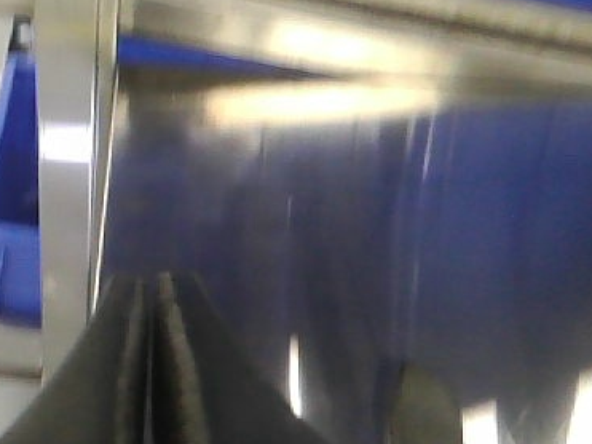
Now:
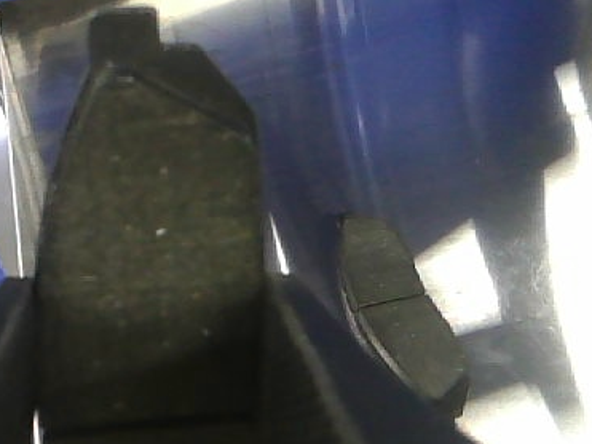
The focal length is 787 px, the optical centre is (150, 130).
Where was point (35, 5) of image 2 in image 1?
[155, 71]
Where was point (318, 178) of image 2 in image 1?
[386, 320]
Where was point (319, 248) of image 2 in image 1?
[374, 390]
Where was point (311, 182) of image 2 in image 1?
[379, 323]
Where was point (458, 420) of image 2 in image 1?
out of view
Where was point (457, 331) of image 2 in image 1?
out of view
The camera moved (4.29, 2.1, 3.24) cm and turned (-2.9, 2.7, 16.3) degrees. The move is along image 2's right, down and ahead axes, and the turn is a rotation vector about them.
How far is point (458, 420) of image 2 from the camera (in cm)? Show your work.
In image 1: out of view, so can't triangulate
Depth by eye: about 32.3 cm
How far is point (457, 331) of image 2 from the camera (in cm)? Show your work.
In image 1: out of view, so can't triangulate
Depth by eye: about 35.1 cm
